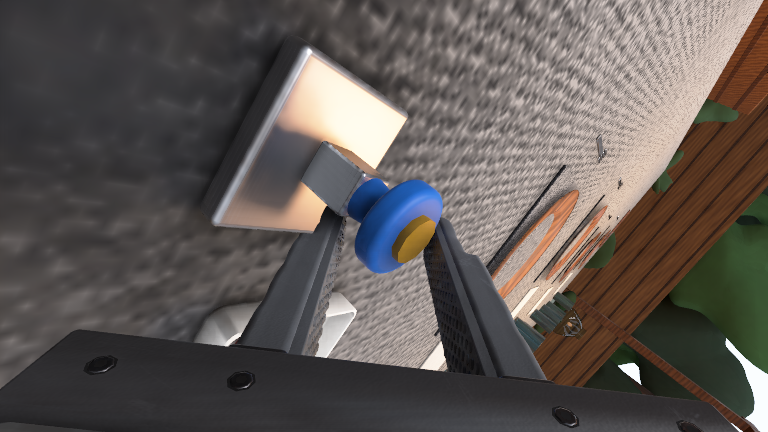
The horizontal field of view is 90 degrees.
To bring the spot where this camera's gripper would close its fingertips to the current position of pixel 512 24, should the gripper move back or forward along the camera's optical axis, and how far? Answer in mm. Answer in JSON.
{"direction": "forward", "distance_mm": 69}

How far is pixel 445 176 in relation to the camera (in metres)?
0.35

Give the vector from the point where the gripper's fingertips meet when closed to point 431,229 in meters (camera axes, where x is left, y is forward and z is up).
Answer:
(-0.020, -0.037, 0.002)

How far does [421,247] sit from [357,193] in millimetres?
38

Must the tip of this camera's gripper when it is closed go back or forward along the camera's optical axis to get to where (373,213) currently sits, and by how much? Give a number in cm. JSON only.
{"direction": "back", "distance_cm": 5.4}

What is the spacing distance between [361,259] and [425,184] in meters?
0.04

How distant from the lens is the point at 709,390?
6.16m

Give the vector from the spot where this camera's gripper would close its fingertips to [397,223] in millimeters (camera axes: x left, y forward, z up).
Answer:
(-4, -55, 5)

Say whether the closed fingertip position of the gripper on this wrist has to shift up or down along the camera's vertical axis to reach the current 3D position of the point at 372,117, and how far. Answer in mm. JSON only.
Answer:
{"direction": "up", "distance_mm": 60}

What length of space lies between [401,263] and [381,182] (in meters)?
0.04

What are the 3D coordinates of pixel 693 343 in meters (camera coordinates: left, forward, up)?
(-5.099, 6.356, -2.101)

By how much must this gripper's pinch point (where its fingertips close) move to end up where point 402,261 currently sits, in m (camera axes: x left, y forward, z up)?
(-0.007, -0.039, -0.012)

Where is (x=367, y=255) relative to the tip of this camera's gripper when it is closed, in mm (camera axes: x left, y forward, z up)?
(8, -50, -8)

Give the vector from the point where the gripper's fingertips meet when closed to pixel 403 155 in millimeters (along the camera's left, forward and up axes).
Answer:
(-13, 72, 52)

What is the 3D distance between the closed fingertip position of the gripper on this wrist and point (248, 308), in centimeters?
10.7

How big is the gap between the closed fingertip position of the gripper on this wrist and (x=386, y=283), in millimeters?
208

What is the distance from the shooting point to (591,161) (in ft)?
2.62

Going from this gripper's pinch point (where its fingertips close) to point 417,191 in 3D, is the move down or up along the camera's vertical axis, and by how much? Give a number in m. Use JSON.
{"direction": "up", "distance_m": 0.018}

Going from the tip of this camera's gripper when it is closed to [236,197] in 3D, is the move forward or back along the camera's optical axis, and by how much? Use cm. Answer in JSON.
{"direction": "back", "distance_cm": 3.8}

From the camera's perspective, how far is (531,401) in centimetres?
7.3
